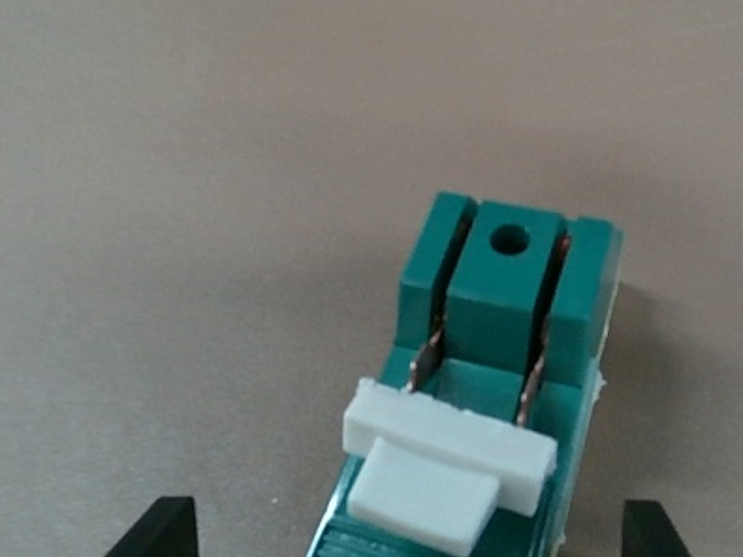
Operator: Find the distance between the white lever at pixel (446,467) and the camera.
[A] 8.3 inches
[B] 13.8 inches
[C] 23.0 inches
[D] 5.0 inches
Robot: D
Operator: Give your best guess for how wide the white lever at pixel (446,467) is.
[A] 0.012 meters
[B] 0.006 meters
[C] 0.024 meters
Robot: C
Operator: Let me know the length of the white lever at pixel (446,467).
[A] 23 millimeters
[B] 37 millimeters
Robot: B
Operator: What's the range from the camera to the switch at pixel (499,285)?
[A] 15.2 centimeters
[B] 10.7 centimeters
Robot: A
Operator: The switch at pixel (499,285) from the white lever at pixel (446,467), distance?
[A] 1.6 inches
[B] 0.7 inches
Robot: A
